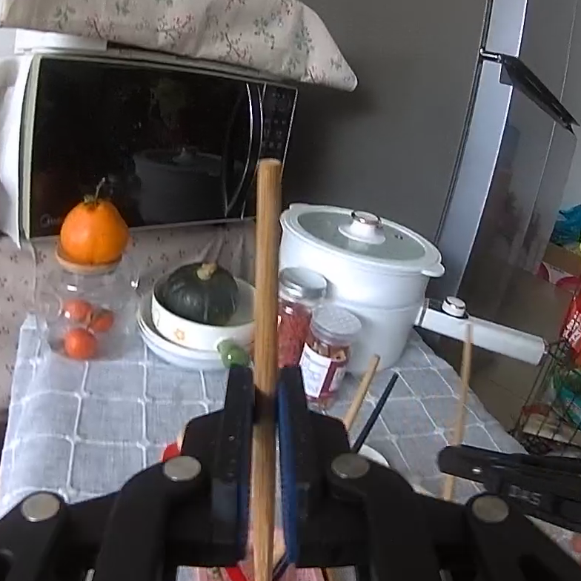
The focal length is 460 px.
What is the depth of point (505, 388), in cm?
118.0
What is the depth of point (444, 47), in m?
0.709
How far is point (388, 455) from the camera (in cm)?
47.6
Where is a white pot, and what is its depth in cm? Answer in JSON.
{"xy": [376, 264], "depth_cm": 53.6}
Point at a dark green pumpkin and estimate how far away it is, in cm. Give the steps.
Pixel: (199, 290)
Opposite edges: (161, 281), (239, 301)
Span in pixels = sqrt((239 - 161)^2 + (301 - 281)^2) = 81 px
Real span: about 10.2 cm
Distance = focal length * real span / span in pixels = 460 * 10.2 / 81 = 57.9 cm
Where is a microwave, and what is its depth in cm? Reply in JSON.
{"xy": [170, 133], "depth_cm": 62.8}
